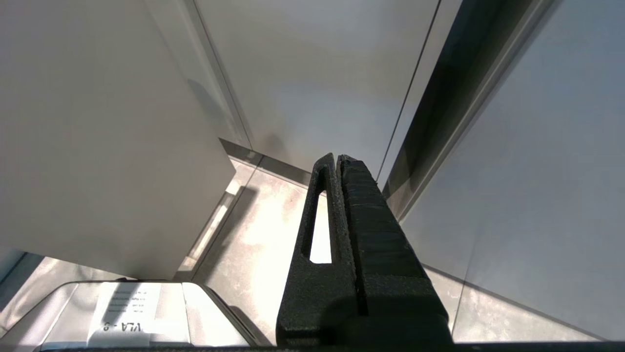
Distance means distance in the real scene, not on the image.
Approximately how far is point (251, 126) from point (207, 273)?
1.326 ft

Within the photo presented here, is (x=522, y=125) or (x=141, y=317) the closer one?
(x=522, y=125)

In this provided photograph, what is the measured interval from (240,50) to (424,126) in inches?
11.97

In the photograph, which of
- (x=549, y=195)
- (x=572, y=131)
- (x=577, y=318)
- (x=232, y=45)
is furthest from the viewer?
(x=577, y=318)

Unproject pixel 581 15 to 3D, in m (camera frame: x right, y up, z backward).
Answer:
(0.166, 0.099, -0.193)

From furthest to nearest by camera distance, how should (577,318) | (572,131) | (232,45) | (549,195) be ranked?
(577,318) → (232,45) → (549,195) → (572,131)

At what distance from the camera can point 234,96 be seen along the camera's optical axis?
62.6 cm

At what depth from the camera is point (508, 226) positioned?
45.3cm

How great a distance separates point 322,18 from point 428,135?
0.22 meters

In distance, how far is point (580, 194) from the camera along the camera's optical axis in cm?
32.9

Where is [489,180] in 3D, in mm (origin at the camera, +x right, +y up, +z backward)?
(212, -5, -378)

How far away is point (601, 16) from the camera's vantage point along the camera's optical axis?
0.19 m

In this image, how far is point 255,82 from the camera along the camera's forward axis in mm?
552

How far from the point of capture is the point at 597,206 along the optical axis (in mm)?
333

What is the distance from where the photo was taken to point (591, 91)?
230 mm

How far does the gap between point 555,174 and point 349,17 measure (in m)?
0.28

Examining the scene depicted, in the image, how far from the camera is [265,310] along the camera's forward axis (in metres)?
0.78

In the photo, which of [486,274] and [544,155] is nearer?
[544,155]

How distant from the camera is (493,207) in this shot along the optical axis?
426mm

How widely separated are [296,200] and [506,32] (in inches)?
27.28

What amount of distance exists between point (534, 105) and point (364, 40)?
7.80 inches

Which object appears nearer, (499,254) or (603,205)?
(603,205)

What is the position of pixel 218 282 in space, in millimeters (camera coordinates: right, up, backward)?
(-243, -274, -812)
